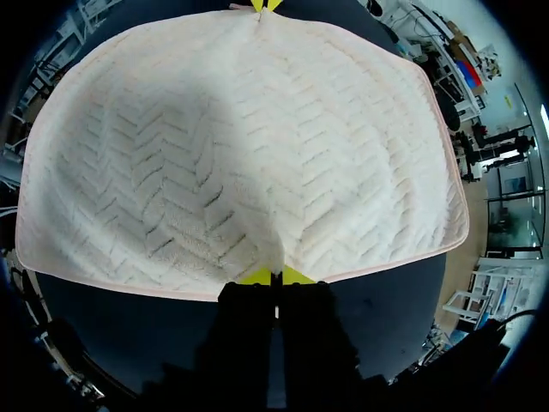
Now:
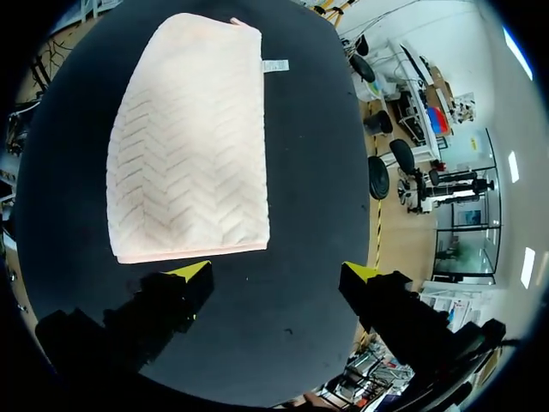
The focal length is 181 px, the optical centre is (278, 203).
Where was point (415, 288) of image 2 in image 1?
[471, 266]
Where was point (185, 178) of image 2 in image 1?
[205, 80]
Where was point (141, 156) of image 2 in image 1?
[155, 75]
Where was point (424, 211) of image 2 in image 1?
[474, 178]
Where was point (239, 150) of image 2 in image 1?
[270, 54]
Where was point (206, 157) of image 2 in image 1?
[230, 61]
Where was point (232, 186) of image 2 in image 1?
[265, 82]
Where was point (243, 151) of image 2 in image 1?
[274, 55]
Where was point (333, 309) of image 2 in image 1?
[418, 265]
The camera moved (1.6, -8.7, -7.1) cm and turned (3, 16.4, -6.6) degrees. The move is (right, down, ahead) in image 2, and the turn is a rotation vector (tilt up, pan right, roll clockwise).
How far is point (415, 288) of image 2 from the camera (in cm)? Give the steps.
Match in image 1: (471, 266)
Lens distortion: too large to triangulate
Depth by eye ≈ 225.7 cm
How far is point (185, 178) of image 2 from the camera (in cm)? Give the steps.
Match in image 1: (205, 80)
Lens distortion: too large to triangulate
Depth by eye ≈ 18.1 cm
